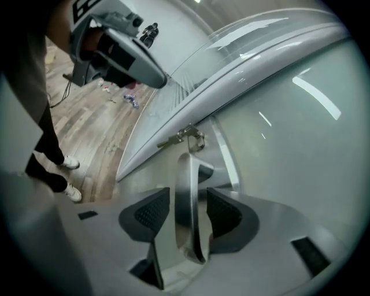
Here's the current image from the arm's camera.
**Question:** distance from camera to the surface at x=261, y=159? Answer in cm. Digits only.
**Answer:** 9.5

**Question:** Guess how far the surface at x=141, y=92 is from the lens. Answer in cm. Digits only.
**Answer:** 185.2

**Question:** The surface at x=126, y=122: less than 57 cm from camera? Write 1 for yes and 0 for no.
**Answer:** 0

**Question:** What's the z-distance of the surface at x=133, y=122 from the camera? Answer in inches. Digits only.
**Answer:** 51.0

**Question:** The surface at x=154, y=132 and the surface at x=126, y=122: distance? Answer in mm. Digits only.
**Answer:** 1263

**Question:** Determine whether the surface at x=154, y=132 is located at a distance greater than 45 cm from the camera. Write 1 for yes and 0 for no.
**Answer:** 0

